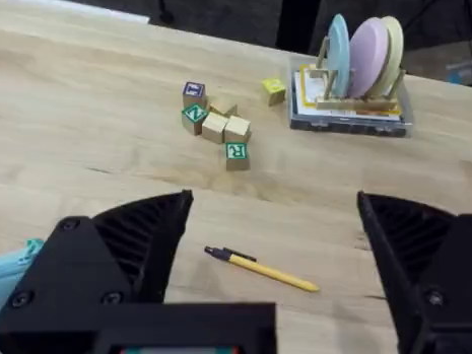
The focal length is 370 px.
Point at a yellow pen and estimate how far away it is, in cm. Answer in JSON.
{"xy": [224, 254], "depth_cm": 45.6}
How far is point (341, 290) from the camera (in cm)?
45.7
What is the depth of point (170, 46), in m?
0.657
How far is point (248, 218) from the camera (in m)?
0.494
